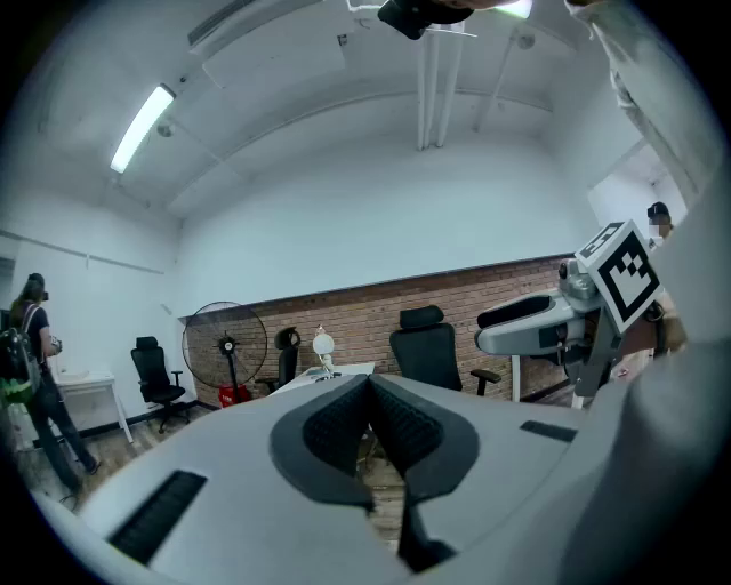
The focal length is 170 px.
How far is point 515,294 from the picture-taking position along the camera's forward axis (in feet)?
4.440

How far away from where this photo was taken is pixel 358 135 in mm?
1533

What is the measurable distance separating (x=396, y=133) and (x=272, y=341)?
263.0 cm

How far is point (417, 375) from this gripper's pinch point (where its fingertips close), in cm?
124.1

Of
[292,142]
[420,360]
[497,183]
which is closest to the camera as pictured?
[420,360]

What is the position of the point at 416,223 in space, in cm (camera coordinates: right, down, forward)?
(39.8, -58.2, 138.7)

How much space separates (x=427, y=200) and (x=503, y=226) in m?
0.742

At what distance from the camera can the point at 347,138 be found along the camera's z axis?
1569 mm

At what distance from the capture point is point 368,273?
141.1cm

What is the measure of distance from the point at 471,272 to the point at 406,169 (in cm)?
115.4

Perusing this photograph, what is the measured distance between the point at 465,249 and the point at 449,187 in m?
0.613

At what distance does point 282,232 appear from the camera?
156.2 centimetres

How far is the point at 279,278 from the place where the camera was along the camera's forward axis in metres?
1.527

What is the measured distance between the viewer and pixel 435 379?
1147 mm

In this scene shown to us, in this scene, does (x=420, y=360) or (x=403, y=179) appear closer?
(x=420, y=360)

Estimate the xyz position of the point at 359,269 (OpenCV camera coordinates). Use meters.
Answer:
(-0.087, -0.187, 1.423)

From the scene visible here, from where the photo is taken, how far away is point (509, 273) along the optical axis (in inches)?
54.27

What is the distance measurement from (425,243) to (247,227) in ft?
6.227

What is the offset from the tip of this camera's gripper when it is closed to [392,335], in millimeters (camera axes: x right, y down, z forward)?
(165, 282, 1171)

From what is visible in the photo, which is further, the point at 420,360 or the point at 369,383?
the point at 420,360

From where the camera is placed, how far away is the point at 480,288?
1.406 meters

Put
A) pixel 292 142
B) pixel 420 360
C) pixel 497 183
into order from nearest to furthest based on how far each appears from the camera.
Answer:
pixel 420 360 → pixel 497 183 → pixel 292 142

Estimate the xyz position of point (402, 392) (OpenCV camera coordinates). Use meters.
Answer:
(0.017, 0.053, 0.083)

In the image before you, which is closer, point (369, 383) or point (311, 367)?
point (369, 383)

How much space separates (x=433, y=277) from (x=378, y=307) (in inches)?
22.03

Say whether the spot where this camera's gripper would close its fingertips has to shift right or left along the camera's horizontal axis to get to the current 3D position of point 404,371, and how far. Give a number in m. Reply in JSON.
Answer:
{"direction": "right", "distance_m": 0.249}

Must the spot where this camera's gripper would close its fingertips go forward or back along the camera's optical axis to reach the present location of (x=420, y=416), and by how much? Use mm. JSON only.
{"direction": "back", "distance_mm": 46}
